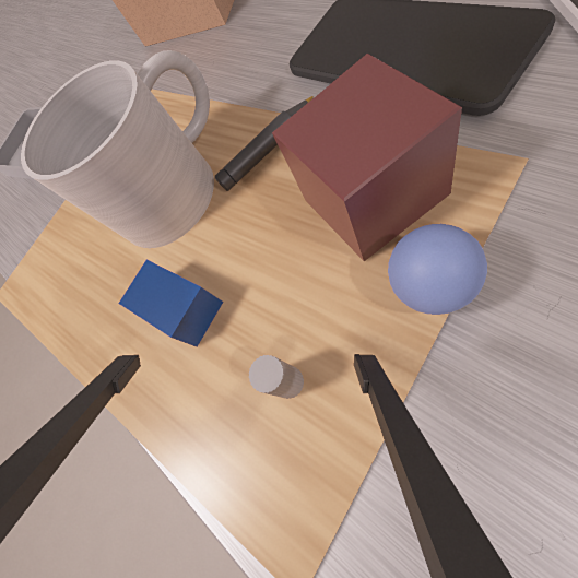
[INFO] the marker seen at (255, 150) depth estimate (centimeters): 23.1
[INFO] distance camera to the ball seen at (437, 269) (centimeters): 13.5
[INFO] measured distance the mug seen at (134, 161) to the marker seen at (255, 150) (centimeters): 7.9
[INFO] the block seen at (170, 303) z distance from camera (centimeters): 19.1
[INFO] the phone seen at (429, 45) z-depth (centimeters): 22.0
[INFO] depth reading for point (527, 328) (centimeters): 15.3
